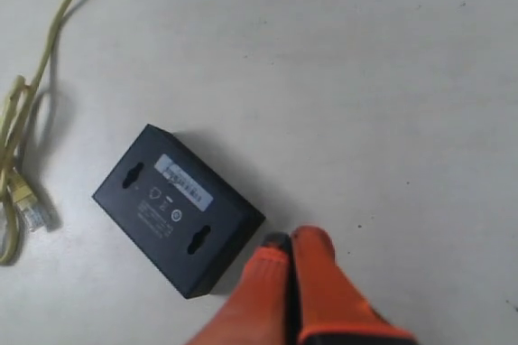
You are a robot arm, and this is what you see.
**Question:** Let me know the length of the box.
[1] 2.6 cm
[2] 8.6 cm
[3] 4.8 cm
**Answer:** 2

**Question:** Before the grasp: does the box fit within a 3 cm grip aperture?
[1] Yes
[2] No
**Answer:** 2

